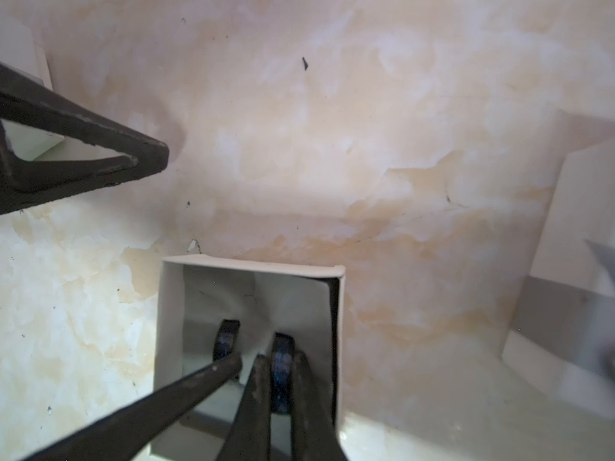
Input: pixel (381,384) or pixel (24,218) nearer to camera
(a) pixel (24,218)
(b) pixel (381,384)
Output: b
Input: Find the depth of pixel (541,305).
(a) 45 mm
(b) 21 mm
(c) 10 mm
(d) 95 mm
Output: d
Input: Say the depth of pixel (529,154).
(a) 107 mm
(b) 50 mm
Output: a
